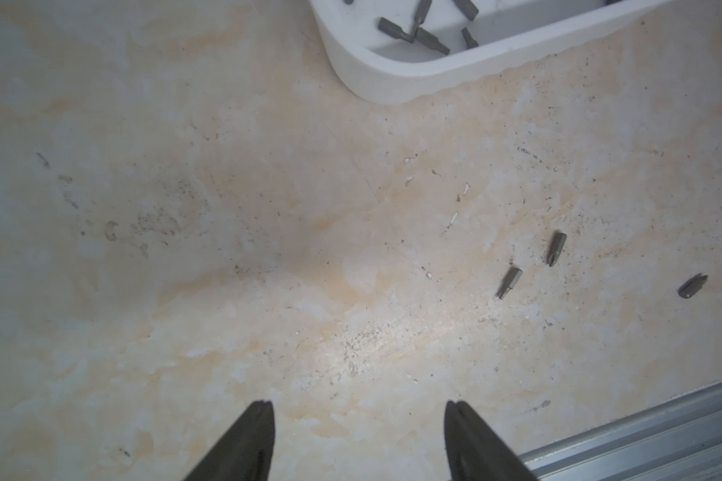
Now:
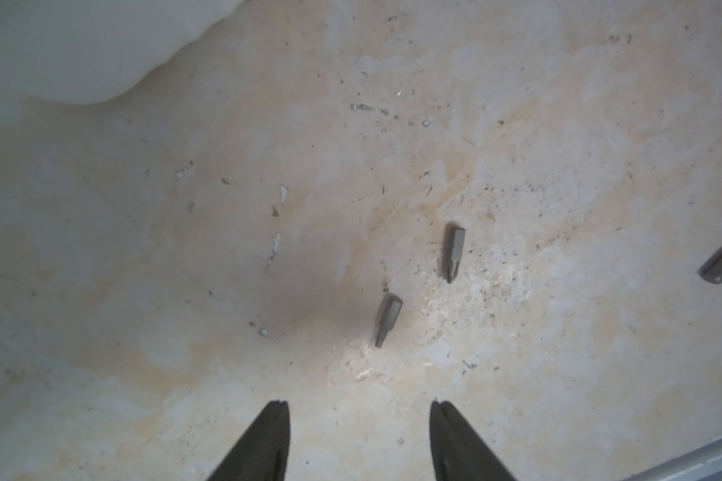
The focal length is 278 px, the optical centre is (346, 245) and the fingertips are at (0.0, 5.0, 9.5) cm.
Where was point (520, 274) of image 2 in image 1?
[587, 271]
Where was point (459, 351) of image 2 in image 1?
[544, 313]
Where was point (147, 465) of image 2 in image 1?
[316, 359]
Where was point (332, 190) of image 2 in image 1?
[495, 194]
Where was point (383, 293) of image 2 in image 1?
[509, 265]
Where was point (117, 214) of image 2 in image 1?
[358, 174]
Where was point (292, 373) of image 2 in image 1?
[439, 308]
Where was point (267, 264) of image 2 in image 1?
[444, 230]
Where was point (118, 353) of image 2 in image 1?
[325, 269]
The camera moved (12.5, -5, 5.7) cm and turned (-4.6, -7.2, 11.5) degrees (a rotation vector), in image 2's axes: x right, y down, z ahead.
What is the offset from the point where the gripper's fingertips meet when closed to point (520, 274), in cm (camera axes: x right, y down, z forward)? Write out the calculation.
Same point in image 1: (587, 271)
Lens distortion: small
With the camera's turn undone = (587, 271) rotated by (4.6, 7.2, -11.5) degrees = (655, 192)
Parallax in x = 655 - 520 = 135 px
Pixels from centre = 655 - 346 = 309 px
Depth = (focal length * move right - pixels from centre * move ahead) / parallax = (278 * 12.5 - 309 * 5.7) / 135 = (3475 - 1761.3) / 135 = 1713.7 / 135 = 12.7 cm
Right of the camera = (x - centre x) * depth / focal length = (520 - 346) * 12.7 / 278 = 7.9 cm
Down from the camera = (y - centre y) * depth / focal length = (274 - 245) * 12.7 / 278 = 1.3 cm
Offset = (right, down, depth) - fingertips = (7.9, 1.3, 12.7) - (0.0, 5.0, 9.5) = (7.9, -3.7, 3.2) cm
Is that point where the fingertips would close? no
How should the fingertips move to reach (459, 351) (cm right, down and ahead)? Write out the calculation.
Same point in image 1: (544, 313)
Lens distortion: small
With the camera's turn undone = (544, 313) rotated by (4.6, 7.2, -11.5) degrees = (608, 248)
Parallax in x = 608 - 459 = 149 px
Pixels from centre = 608 - 346 = 262 px
Depth = (focal length * move right - pixels from centre * move ahead) / parallax = (278 * 12.5 - 262 * 5.7) / 149 = (3475 - 1493.4) / 149 = 1981.6 / 149 = 13.3 cm
Right of the camera ~ 5.4 cm
Down from the camera ~ 4.8 cm
Offset = (right, down, depth) - fingertips = (5.4, 4.8, 13.3) - (0.0, 5.0, 9.5) = (5.4, -0.2, 3.8) cm
Is that point where the fingertips would close? no
